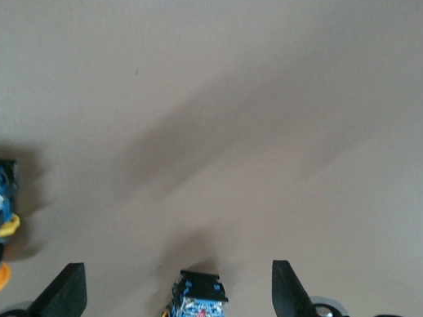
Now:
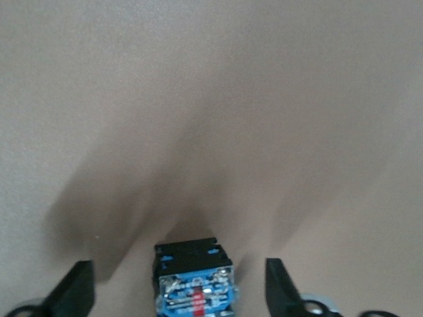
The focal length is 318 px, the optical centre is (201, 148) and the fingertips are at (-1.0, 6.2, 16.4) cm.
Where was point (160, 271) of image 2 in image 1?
[184, 292]
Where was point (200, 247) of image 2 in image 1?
[209, 281]
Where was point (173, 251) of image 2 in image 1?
[192, 279]
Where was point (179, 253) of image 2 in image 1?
[196, 283]
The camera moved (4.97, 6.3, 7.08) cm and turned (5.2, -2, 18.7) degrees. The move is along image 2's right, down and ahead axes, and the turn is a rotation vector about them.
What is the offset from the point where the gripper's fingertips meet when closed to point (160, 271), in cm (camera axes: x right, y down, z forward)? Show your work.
Same point in image 1: (184, 292)
Lens distortion: small
Without the rotation = (184, 292) rotated by (-5.2, 2, -18.7) degrees = (249, 324)
Shift in x = 249 - 160 = 89 px
Pixels from centre = 249 - 201 = 48 px
Depth = (focal length * move right - pixels from centre * move ahead) / shift = (318 * 4.97 - 48 * 7.08) / 89 = (1580.46 - 339.84) / 89 = 1240.62 / 89 = 13.9 cm
Right of the camera = (x - centre x) * depth / focal length = (160 - 201) * 13.9 / 318 = -1.8 cm
Down from the camera = (y - centre y) * depth / focal length = (271 - 148) * 13.9 / 318 = 5.4 cm
Offset = (right, down, depth) - fingertips = (-1.8, 5.4, 13.9) - (-1.0, 6.2, 16.4) = (-0.8, -0.8, -2.5) cm
Would the fingertips close on that exact spot? maybe
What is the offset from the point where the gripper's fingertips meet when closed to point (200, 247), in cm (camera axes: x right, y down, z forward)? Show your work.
Same point in image 1: (209, 281)
Lens distortion: small
Without the rotation = (209, 281) rotated by (-5.2, 2, -18.7) degrees = (270, 304)
Shift in x = 270 - 200 = 70 px
Pixels from centre = 270 - 201 = 69 px
Depth = (focal length * move right - pixels from centre * move ahead) / shift = (318 * 4.97 - 69 * 7.08) / 70 = (1580.46 - 488.52) / 70 = 1091.94 / 70 = 15.6 cm
Right of the camera = (x - centre x) * depth / focal length = (200 - 201) * 15.6 / 318 = 0.0 cm
Down from the camera = (y - centre y) * depth / focal length = (247 - 148) * 15.6 / 318 = 4.9 cm
Offset = (right, down, depth) - fingertips = (0.0, 4.9, 15.6) - (-1.0, 6.2, 16.4) = (1.0, -1.3, -0.8) cm
Would the fingertips close on that exact spot? maybe
